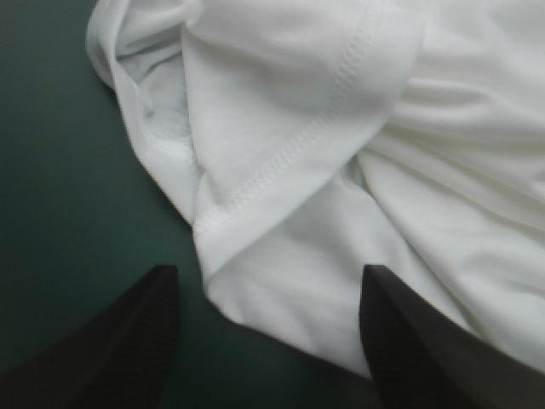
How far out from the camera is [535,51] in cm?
15.3

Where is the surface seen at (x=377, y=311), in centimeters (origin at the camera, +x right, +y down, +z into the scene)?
(2.7, 3.1, 10.4)

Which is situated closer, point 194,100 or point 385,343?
point 385,343

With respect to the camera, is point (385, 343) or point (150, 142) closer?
point (385, 343)

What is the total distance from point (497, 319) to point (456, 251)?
2.5 cm

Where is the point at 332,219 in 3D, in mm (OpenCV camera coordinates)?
(22, 12, 144)

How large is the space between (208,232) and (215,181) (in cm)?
1.9

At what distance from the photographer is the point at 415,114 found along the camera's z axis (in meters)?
0.144

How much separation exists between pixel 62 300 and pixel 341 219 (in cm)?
9.3

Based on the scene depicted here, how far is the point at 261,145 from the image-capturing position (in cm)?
14.9

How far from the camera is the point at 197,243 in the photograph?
13.5 cm

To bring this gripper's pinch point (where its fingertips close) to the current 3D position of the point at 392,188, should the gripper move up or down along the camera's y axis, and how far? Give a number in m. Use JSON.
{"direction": "up", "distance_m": 0.030}

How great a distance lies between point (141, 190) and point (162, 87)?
4.1 centimetres

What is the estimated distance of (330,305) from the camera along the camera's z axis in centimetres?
13.6

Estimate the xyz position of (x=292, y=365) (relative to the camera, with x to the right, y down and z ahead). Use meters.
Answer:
(0.007, 0.058, 0.134)

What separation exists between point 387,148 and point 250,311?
7.4cm

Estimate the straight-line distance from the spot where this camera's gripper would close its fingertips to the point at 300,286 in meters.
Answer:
0.022

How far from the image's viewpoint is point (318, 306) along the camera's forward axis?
0.137 metres

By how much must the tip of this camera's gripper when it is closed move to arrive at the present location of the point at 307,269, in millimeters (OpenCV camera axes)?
(11, -2, 22)

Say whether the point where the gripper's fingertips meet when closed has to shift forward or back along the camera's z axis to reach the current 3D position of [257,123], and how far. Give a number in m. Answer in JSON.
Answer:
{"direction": "forward", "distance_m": 0.033}

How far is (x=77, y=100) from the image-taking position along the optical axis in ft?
0.512

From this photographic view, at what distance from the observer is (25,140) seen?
0.148 meters

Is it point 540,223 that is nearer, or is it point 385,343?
point 385,343

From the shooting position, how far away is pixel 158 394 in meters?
0.102
